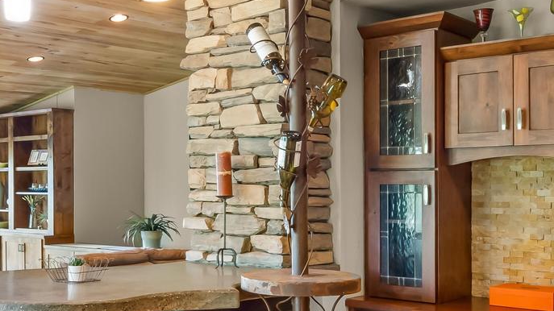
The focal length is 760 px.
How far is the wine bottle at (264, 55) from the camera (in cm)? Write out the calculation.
Edges: (248, 26), (286, 81)
True size ~ 27.2 cm
Apparent size = sqrt((286 - 248)**2 + (81 - 26)**2) = 67 px
Depth = focal length * true size / apparent size = 760 * 27.2 / 67 = 308.5 cm
